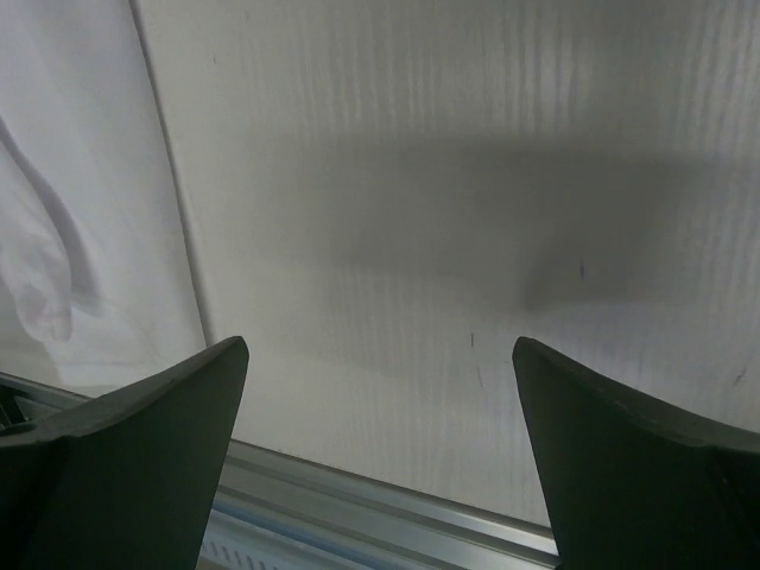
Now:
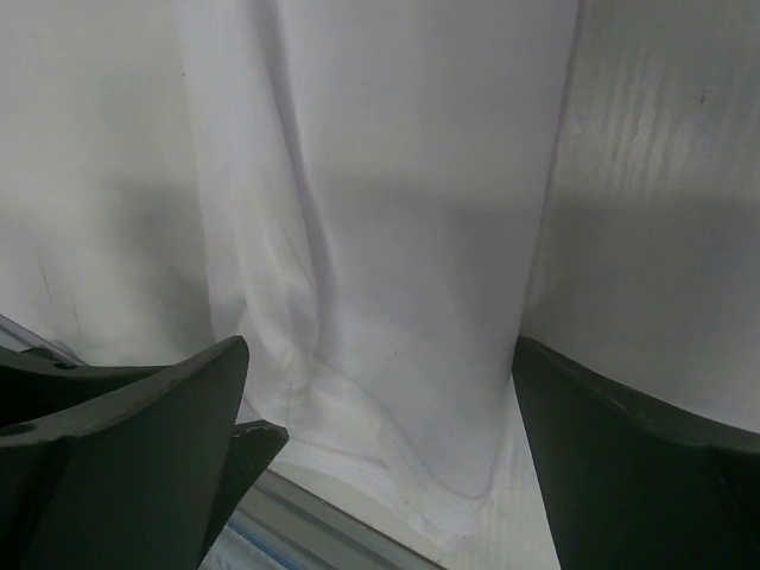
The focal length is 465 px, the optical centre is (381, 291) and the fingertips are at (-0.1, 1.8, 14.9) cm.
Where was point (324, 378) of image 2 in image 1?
[97, 307]
